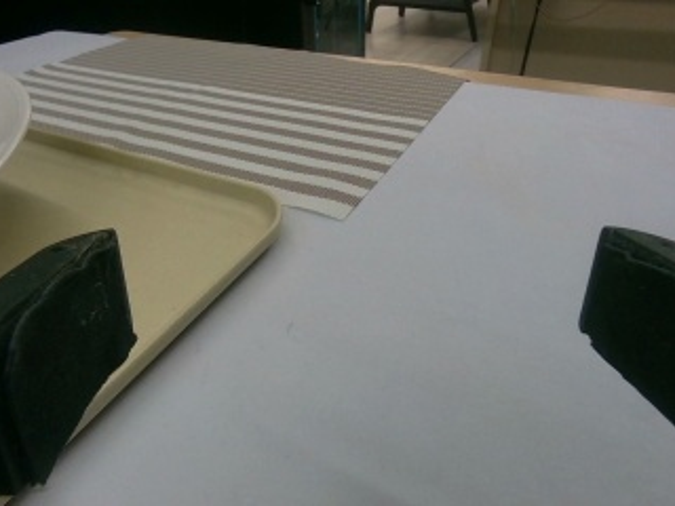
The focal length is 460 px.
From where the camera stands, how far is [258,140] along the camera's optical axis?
0.344 m

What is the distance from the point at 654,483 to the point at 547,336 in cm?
6.1

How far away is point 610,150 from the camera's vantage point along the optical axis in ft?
1.036

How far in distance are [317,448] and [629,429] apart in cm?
10.4

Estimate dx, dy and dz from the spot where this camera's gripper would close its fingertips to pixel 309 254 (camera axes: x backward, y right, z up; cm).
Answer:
(-12.5, -2.0, 0.6)

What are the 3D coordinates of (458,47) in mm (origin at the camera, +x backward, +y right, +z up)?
(-2918, 765, 1302)

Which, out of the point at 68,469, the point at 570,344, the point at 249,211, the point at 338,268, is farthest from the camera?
the point at 249,211

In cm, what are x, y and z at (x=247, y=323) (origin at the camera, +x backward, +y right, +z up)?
(-19.9, -3.9, -3.1)

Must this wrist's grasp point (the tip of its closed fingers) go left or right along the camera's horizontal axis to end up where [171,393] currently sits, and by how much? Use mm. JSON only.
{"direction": "left", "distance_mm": 68}

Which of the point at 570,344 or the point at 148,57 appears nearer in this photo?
the point at 570,344

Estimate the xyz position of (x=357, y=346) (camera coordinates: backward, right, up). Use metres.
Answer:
(-0.188, 0.008, -0.038)

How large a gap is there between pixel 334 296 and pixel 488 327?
0.068m

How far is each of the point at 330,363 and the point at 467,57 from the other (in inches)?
116.17

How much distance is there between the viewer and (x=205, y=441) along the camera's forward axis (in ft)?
0.513

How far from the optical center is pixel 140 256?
9.10 inches

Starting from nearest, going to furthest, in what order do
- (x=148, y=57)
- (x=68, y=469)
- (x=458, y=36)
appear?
(x=68, y=469) → (x=148, y=57) → (x=458, y=36)

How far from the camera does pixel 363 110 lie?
0.384 meters

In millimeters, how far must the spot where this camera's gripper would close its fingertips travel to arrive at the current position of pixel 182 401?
98

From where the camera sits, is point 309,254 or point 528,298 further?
point 309,254

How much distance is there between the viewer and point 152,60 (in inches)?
20.44

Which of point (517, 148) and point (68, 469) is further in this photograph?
point (517, 148)

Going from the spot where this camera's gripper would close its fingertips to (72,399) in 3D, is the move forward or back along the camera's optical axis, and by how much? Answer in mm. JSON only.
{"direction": "back", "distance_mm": 44}

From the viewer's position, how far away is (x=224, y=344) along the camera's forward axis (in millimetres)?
190

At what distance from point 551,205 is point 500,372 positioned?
0.129 m

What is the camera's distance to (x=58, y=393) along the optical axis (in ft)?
0.215

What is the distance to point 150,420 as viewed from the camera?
0.535 feet

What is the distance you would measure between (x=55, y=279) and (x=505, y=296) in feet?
0.602
